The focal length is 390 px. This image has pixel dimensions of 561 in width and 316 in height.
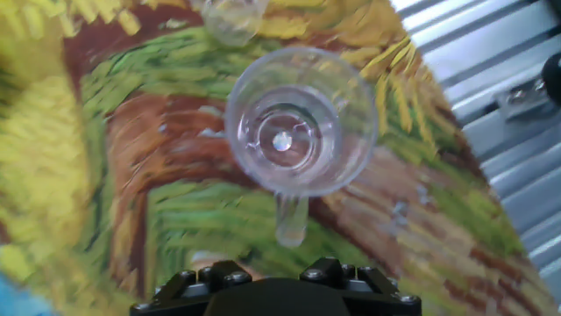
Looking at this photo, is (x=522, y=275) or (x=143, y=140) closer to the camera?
(x=143, y=140)

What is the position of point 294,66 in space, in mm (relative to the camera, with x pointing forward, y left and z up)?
(362, -11, 80)

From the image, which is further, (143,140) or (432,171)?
(432,171)

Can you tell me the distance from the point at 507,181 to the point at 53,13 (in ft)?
1.458

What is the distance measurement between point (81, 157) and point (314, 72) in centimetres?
21.8

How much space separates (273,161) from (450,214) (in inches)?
6.81

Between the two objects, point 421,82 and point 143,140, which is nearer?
point 143,140

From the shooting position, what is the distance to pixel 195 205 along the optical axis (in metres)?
0.352

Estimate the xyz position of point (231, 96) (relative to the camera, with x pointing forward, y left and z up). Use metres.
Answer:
(0.359, 0.047, 0.053)

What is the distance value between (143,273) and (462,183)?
0.302 meters

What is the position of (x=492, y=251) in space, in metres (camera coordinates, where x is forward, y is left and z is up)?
(0.374, -0.196, -0.091)

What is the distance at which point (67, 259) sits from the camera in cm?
33.9

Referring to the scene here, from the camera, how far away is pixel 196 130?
35.5 centimetres

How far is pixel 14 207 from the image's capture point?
33.7 cm

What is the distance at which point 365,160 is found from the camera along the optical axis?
0.366 m

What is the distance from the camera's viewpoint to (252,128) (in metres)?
0.357

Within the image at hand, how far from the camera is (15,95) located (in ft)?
1.125

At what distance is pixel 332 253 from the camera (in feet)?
1.183

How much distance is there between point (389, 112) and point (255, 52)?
0.452 feet

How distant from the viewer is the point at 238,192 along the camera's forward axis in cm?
35.6

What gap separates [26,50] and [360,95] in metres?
0.298
